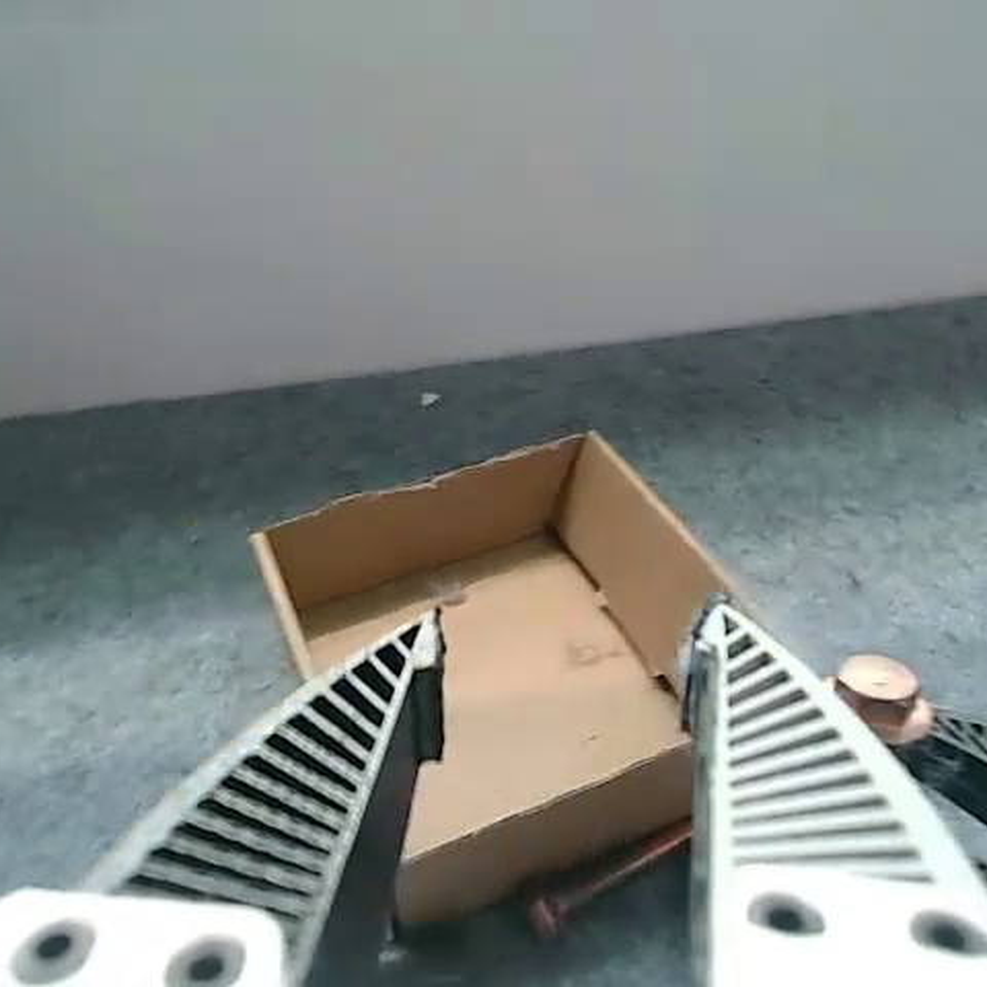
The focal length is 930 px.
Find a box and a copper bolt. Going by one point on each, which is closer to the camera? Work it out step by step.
Box: pixel (564, 574), depth ≈ 40.9 cm
Copper bolt: pixel (870, 683), depth ≈ 17.3 cm
Comparison: 17.3 < 40.9
Answer: copper bolt
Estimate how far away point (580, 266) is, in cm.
51.8
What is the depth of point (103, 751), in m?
0.35
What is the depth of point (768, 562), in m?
0.41
